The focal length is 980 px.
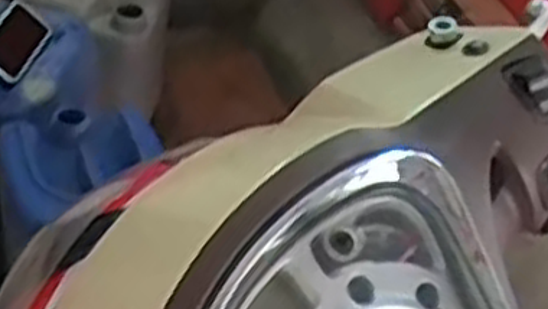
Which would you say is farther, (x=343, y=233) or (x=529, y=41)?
(x=529, y=41)

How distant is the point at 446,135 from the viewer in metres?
0.451

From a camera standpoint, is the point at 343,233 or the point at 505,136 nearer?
the point at 343,233

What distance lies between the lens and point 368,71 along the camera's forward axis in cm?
49.9

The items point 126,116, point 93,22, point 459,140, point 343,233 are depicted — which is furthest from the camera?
point 93,22

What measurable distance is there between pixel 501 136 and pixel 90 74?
1.428 metres

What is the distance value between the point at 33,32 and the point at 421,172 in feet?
4.777

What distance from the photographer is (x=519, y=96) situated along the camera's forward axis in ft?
1.566

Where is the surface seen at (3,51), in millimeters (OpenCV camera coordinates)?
(-459, -177, 1714)

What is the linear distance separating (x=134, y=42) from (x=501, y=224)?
1574 mm

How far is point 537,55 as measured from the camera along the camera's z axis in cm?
48.1

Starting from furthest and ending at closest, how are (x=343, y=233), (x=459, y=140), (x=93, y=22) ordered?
(x=93, y=22), (x=459, y=140), (x=343, y=233)

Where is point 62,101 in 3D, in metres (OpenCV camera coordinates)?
(-0.355, -0.090, 1.689)

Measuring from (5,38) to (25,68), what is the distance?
64mm

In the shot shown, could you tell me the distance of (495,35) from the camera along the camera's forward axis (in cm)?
49.8

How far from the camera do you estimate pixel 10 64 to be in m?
1.716

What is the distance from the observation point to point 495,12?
221.1 cm

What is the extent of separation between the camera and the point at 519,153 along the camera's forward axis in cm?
47.2

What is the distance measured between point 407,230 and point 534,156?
0.283 ft

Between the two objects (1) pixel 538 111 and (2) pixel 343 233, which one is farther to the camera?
(1) pixel 538 111

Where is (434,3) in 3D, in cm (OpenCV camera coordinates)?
(37.8, -35.5, 227.0)

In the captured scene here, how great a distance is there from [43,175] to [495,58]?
114.5 cm

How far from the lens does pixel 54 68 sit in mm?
1731
